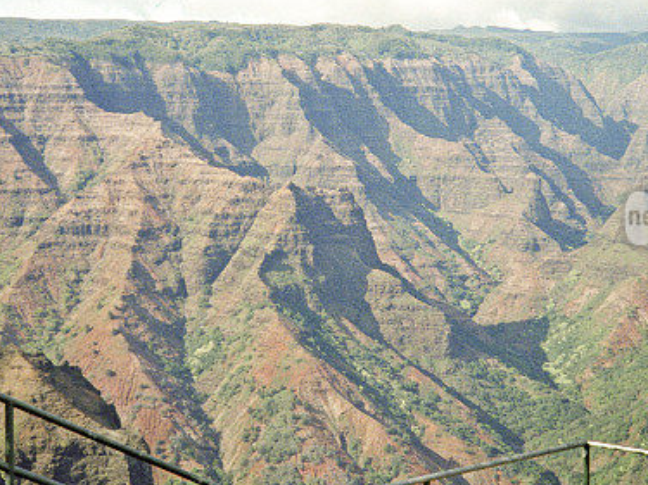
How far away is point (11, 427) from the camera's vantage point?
247 inches

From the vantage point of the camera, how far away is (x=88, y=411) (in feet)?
192

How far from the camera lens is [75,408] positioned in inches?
2199

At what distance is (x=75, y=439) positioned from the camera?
5841 centimetres

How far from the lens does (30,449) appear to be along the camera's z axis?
53.6 metres

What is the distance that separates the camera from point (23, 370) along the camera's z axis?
190 ft

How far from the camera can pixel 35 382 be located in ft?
185

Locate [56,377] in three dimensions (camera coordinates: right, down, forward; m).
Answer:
(-17.88, 8.97, 59.98)

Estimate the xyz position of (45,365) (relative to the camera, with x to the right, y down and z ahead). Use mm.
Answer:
(-19007, 8353, 61364)

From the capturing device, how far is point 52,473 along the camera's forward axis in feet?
181

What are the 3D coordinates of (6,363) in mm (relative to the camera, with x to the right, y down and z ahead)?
(-21154, 8021, 59742)

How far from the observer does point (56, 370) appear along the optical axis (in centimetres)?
6213
